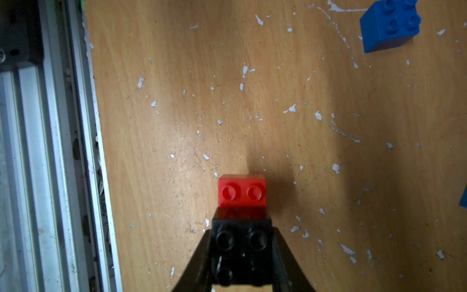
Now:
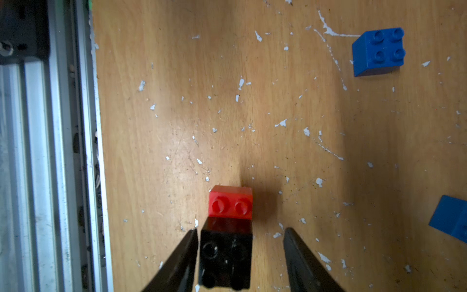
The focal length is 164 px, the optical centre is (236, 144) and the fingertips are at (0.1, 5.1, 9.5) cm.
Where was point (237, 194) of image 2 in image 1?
[248, 179]
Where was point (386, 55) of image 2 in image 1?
[399, 23]
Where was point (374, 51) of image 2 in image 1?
[387, 21]
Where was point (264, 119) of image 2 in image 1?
[272, 106]
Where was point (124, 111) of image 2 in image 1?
[124, 110]
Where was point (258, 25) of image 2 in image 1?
[259, 8]
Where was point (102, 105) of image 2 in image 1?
[100, 106]
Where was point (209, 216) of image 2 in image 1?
[220, 206]
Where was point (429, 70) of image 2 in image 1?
[446, 38]
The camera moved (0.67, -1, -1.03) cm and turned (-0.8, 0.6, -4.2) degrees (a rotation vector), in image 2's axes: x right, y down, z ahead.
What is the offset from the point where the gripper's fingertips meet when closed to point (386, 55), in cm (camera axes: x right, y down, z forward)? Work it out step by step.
In image 1: (399, 23)
Lens distortion: small, but non-square pixels can throw off triangulation
Depth ≈ 14.5 cm
Right of the camera ≈ 13.3 cm
Down from the camera ≈ -7.4 cm
From the fingertips = (right, down, depth) - fingertips = (13.3, -7.4, 14.5) - (0.1, 5.1, 9.5) = (13.2, -12.5, 5.0) cm
Between the fingers? no
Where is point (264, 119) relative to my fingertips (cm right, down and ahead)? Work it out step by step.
In image 1: (272, 106)
Lens distortion: small, but non-square pixels can throw off triangulation
Depth ≈ 17.0 cm
Right of the camera ≈ 3.0 cm
Down from the camera ≈ -2.4 cm
From the fingertips = (right, down, depth) - fingertips = (3.0, -2.4, 17.0) - (0.1, 5.1, 9.5) = (2.9, -7.5, 7.5) cm
Between the fingers? no
